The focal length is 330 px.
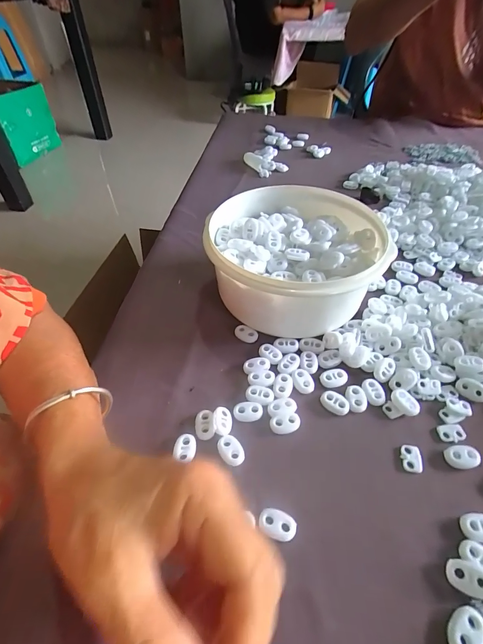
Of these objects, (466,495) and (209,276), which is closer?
(466,495)

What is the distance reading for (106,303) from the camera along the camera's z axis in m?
0.829

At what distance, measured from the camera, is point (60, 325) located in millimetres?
278

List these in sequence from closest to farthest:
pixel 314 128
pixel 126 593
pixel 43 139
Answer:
pixel 126 593
pixel 314 128
pixel 43 139

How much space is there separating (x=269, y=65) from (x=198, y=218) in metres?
2.164

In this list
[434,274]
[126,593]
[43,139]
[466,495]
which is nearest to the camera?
[126,593]

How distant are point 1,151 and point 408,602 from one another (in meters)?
1.710

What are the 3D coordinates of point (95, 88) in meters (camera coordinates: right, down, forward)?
(-0.822, -1.317, 1.861)

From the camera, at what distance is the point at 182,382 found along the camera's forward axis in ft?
0.910

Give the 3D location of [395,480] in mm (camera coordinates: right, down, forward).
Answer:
(104, 108, 225)

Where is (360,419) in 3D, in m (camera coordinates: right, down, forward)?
(0.092, 0.075, 0.254)

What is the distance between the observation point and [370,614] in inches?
6.99

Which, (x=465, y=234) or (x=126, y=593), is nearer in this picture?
(x=126, y=593)

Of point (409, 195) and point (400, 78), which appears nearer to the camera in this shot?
point (409, 195)

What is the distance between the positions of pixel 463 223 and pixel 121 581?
18.10 inches

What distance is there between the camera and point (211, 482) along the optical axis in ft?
0.461

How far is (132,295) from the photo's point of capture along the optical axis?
349 millimetres

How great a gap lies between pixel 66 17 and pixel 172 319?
2.166 metres

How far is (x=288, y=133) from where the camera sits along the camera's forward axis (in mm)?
653

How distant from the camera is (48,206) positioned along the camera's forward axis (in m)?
1.885

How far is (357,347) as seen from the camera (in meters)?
0.285

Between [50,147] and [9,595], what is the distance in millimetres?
2171

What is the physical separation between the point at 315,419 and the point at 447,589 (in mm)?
117
